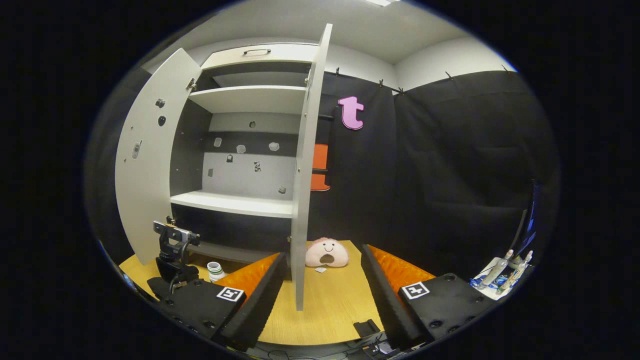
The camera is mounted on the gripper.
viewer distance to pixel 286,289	18 in
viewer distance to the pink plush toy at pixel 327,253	27 in
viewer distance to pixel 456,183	29 in
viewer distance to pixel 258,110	26 in
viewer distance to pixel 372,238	45 in
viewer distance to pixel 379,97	41 in
